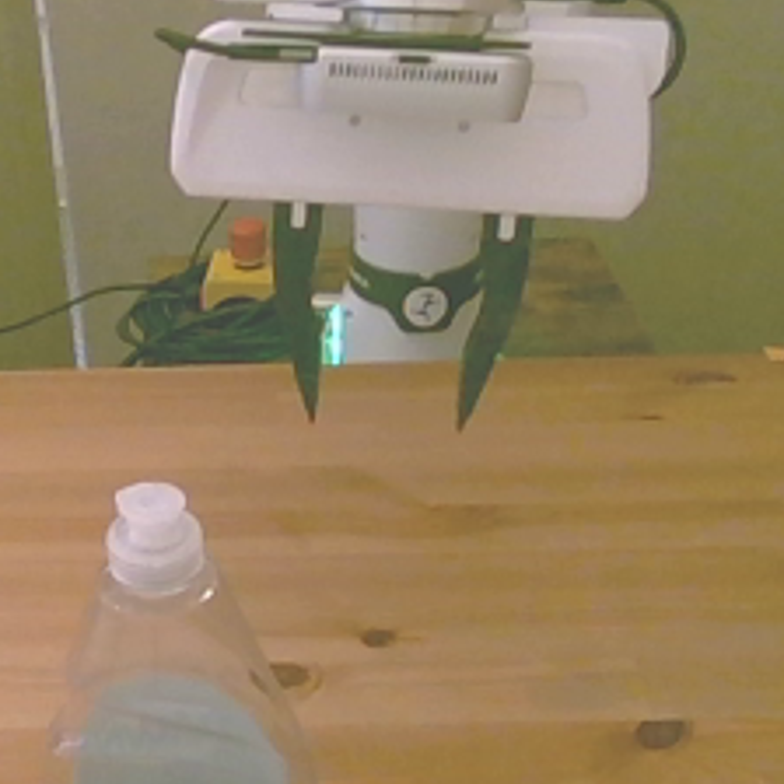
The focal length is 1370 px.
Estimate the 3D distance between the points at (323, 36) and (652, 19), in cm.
13.3
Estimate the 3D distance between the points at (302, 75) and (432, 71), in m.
0.05
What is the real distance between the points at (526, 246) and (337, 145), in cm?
9.1
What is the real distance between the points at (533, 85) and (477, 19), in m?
0.04
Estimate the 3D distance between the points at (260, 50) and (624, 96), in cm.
14.8
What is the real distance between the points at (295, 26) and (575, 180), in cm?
13.1
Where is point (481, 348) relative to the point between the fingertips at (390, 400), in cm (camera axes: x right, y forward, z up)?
3.7, -2.5, 2.2
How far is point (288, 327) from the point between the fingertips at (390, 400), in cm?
5.9
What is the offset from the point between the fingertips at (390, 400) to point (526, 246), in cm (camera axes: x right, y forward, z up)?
5.3, -4.2, 6.3
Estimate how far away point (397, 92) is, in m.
0.56
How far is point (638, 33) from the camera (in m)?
0.54
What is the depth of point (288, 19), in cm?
55.0
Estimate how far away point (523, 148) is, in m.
0.56
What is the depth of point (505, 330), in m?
0.59
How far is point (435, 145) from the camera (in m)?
0.57
